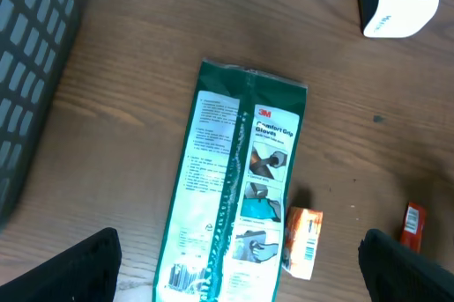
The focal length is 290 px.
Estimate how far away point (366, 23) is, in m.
0.412
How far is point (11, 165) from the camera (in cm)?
28.8
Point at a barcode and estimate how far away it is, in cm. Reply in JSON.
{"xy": [411, 224], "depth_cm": 38.8}
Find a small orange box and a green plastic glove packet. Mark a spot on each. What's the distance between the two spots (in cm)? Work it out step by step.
Small orange box: at (303, 218), depth: about 32.2 cm
Green plastic glove packet: at (219, 261), depth: about 31.0 cm
Gap in the image plane: about 10.3 cm
Depth gap = 32.2 - 31.0 = 1.2 cm
Straight-line distance = sqrt(gap in the image plane^2 + depth gap^2) = sqrt(10.3^2 + 1.2^2) = 10.4 cm
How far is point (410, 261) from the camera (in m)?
0.070
